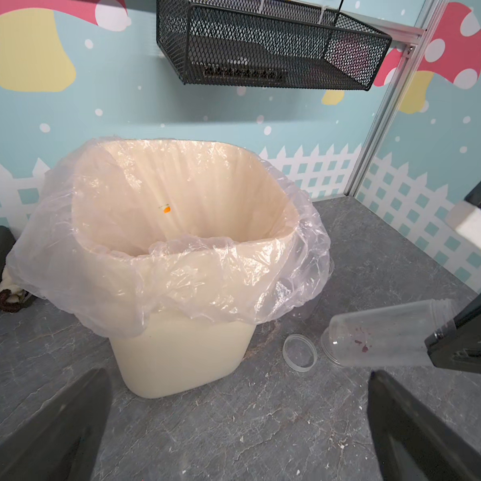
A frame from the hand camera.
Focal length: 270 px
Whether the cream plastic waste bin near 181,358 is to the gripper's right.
No

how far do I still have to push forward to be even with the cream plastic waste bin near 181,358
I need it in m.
Something like 0.139 m.

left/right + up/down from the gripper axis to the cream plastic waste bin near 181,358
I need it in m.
Move 0.060 m to the left and 0.154 m down.

